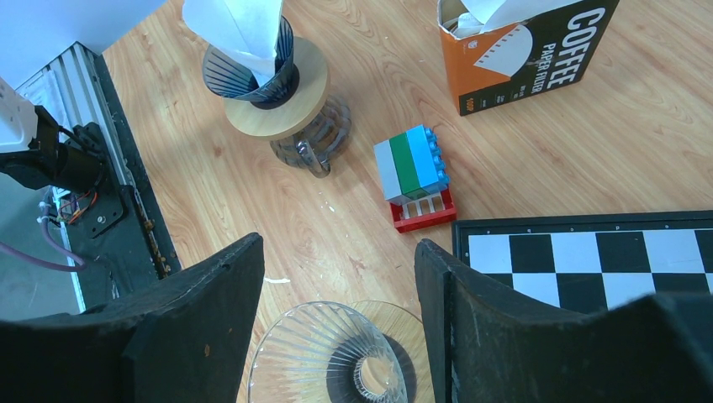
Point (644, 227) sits 30.7 centimeters from the camera.
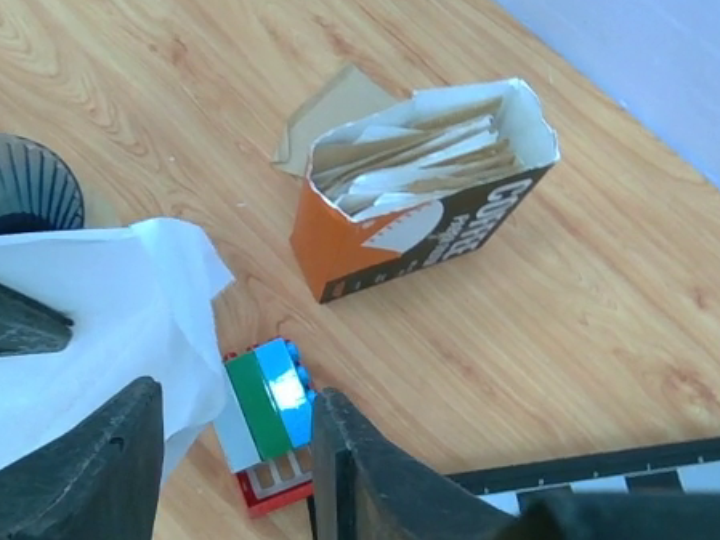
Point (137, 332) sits 16.6 centimeters from the camera.
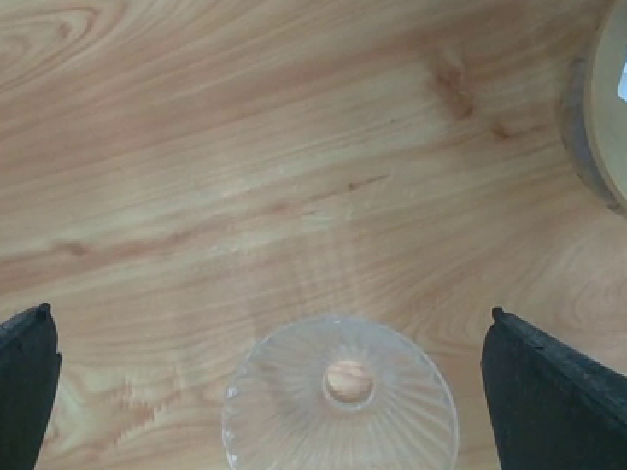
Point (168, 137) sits 37.9 centimeters from the camera.
